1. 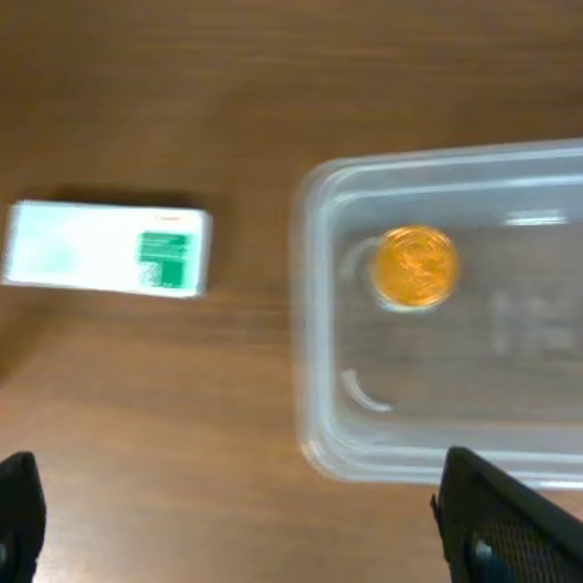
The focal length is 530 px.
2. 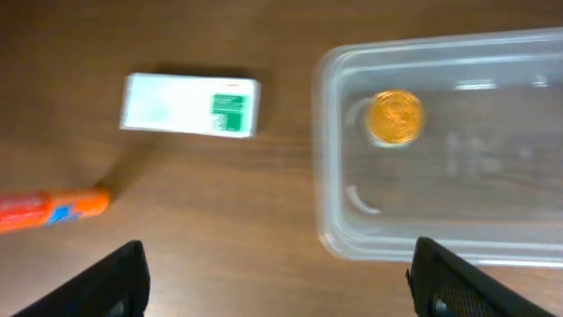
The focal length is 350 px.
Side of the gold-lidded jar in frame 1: right.
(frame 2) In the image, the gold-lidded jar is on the right.
